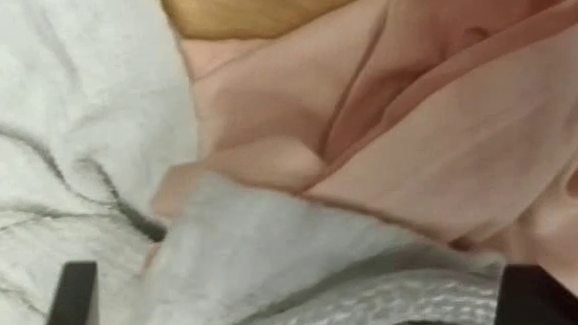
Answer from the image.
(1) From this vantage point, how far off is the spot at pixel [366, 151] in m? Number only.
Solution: 0.207
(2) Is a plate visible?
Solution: no
